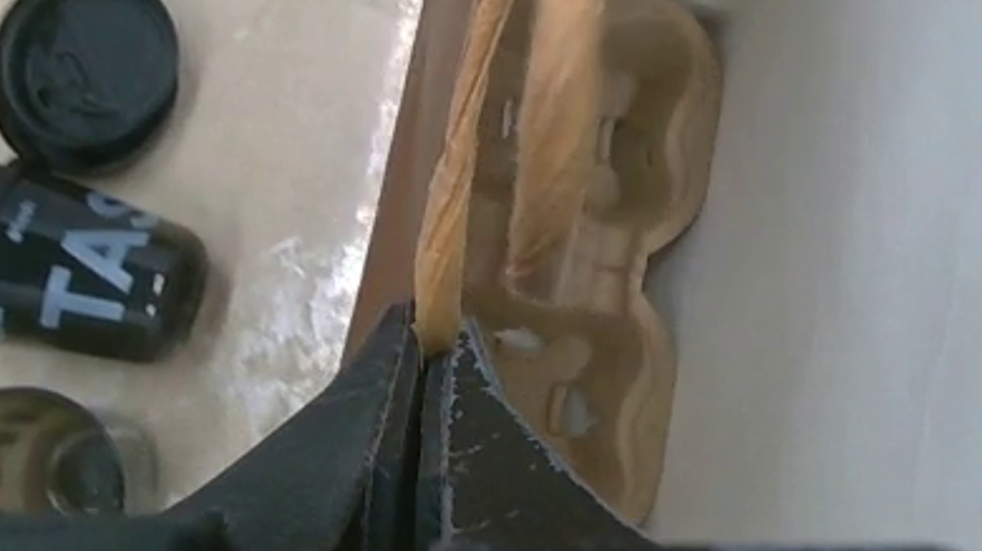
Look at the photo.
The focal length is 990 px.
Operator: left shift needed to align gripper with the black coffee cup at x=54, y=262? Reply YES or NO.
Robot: YES
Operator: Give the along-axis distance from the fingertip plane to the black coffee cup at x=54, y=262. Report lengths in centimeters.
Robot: about 16.6 cm
